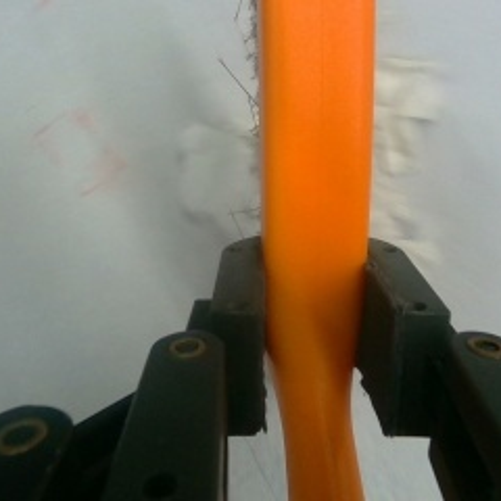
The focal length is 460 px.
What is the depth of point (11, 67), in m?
0.234
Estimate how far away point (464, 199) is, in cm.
22.1
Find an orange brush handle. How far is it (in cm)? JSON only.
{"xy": [316, 34], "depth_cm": 8.1}
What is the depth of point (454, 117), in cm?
23.3
